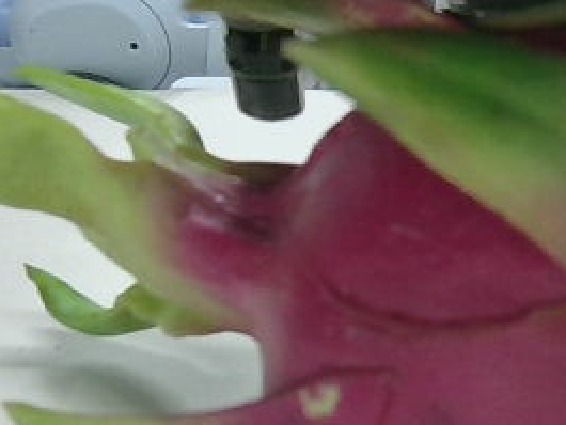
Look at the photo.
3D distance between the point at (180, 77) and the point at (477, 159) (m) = 0.427
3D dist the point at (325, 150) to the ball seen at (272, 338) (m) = Ball not found
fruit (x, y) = (545, 413)
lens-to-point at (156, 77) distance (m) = 0.514
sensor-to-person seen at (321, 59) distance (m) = Not in frame
